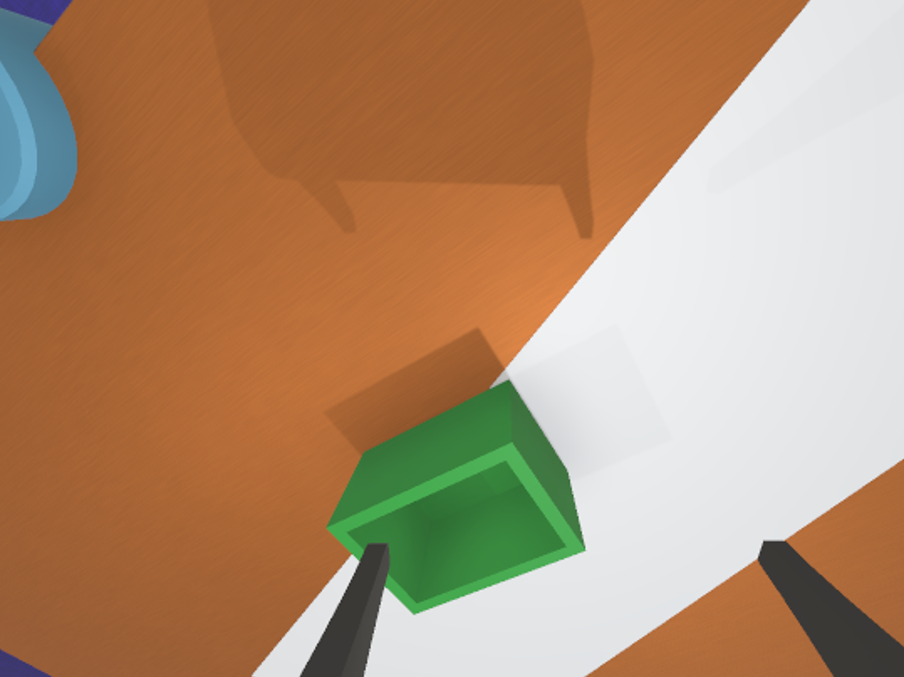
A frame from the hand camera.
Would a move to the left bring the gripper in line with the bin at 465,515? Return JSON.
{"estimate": true}
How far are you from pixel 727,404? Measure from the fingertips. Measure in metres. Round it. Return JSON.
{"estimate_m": 0.17}
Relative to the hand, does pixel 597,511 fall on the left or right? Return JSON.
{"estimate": "right"}
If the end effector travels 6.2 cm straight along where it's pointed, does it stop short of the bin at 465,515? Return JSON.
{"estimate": true}
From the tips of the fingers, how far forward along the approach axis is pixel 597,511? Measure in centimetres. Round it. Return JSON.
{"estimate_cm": 13}
